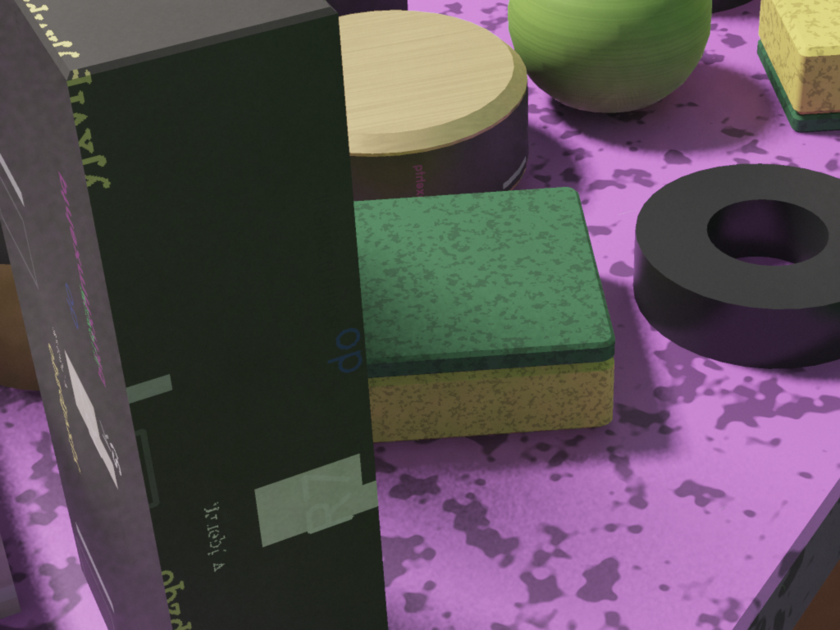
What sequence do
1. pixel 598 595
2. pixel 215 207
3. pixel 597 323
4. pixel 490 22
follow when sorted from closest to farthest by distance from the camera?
pixel 215 207 < pixel 598 595 < pixel 597 323 < pixel 490 22

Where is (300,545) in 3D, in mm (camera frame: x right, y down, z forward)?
(-19, 37, 266)

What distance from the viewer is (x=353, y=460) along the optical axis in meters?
0.261

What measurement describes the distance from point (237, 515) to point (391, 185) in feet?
0.723

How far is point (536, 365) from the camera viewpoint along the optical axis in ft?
1.291

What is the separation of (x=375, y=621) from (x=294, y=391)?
2.18 inches

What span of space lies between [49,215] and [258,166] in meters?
0.047

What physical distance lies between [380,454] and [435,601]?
5.2 centimetres

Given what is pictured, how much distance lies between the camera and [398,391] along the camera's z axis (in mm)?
396

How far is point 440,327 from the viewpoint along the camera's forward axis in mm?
399

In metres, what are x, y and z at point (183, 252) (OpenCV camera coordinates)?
(-0.032, -0.009, 0.226)

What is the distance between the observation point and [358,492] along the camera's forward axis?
26.5 centimetres

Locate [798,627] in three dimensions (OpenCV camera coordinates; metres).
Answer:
(0.367, 0.303, 1.601)

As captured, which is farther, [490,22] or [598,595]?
[490,22]

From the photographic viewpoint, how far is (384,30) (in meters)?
0.510

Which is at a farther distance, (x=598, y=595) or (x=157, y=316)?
(x=598, y=595)

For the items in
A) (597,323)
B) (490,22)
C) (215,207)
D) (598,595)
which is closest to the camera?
(215,207)

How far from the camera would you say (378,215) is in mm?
440

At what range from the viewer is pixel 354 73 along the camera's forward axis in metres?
0.489

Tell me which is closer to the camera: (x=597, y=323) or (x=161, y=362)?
(x=161, y=362)

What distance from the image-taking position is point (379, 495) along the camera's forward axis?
1.287 feet
